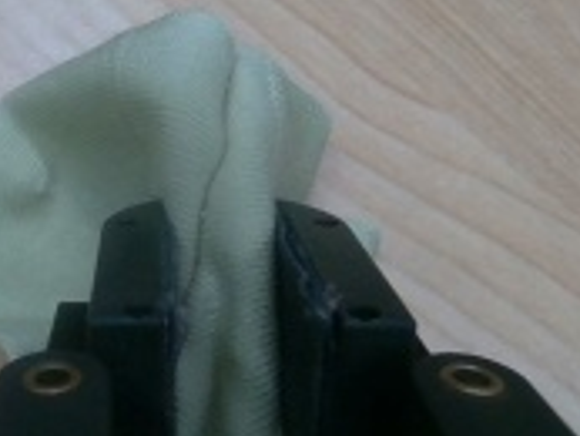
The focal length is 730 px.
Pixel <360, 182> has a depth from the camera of 14 cm.
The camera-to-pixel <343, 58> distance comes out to 15 cm.
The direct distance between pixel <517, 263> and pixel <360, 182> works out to 3 cm.
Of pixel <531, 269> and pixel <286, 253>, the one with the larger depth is pixel <531, 269>.
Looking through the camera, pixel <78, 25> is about 13 cm away.
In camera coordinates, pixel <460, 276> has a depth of 13 cm.
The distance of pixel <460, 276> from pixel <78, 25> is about 8 cm.
